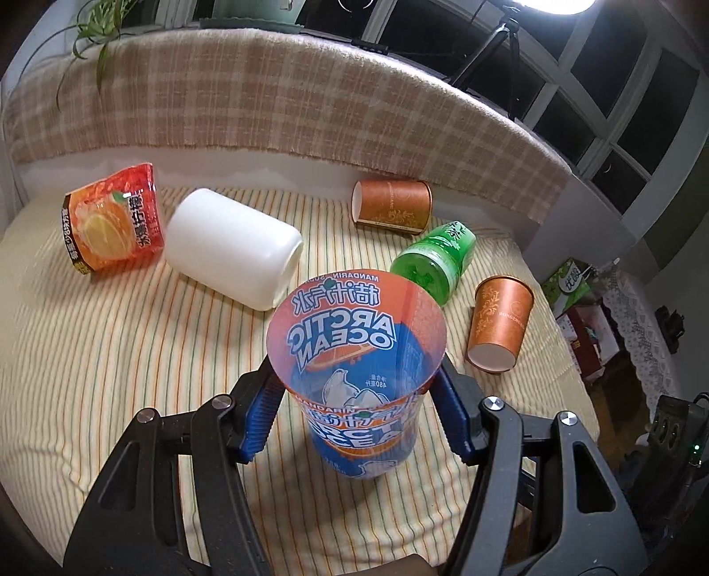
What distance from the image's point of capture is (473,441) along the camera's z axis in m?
0.06

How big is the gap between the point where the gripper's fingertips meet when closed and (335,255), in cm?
17.2

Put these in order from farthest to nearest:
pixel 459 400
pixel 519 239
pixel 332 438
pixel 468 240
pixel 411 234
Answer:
pixel 519 239
pixel 411 234
pixel 468 240
pixel 332 438
pixel 459 400

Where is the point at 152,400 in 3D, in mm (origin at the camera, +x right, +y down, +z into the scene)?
(-146, 86, 142)

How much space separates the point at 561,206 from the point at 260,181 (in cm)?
56.3

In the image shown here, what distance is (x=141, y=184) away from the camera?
16.0cm

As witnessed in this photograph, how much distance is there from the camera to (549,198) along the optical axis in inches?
15.53

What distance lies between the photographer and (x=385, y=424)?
8.3cm

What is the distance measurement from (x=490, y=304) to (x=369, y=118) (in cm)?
23.7

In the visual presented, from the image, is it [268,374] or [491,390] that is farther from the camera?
[491,390]

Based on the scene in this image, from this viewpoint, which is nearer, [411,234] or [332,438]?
[332,438]

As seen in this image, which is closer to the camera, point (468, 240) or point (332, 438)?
point (332, 438)

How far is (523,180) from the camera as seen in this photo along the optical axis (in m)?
0.36

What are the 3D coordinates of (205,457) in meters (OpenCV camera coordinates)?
(-0.038, 0.044, 0.051)

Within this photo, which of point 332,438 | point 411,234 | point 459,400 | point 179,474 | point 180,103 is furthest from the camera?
point 411,234

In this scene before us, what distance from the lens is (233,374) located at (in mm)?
180

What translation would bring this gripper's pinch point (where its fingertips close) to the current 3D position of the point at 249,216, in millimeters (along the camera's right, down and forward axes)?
(-77, -82, 56)

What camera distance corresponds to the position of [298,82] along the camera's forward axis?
21.5cm

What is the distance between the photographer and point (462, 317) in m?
0.30

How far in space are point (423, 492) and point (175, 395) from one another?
202 millimetres

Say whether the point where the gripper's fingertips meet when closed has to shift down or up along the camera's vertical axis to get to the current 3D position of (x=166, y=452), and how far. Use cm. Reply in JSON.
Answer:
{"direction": "down", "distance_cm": 1.7}

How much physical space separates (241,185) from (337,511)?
34.7 cm

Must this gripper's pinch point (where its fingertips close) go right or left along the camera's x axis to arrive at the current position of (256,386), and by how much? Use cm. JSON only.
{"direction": "left", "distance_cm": 3.4}

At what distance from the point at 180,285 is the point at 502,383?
13.28 inches

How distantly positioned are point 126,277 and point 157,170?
0.15 meters

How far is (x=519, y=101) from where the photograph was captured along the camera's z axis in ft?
3.12

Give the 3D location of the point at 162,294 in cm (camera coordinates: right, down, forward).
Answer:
(-16.7, 1.2, 19.4)
